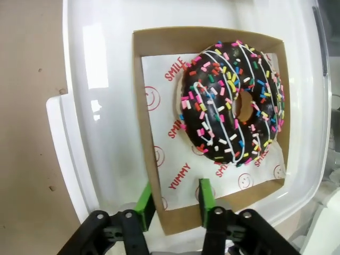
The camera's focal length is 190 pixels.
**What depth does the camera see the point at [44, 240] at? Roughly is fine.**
5 in

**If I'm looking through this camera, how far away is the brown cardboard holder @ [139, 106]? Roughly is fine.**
4 in

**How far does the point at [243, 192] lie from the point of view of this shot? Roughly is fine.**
7 in

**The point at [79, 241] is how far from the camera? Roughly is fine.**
3 in

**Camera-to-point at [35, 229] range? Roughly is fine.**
5 in

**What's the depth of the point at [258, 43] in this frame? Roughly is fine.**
5 in

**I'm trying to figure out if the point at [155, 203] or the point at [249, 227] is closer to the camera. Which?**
the point at [249, 227]

